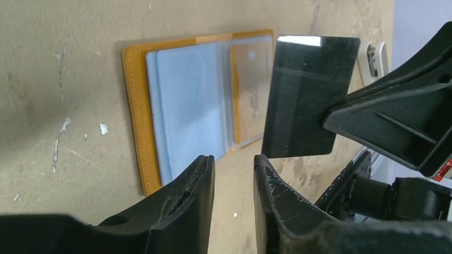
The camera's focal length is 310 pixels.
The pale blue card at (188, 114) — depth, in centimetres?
~22.9 cm
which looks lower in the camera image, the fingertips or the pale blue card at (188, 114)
The fingertips
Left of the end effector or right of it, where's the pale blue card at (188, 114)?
Left
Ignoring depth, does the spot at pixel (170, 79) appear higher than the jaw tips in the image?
Yes
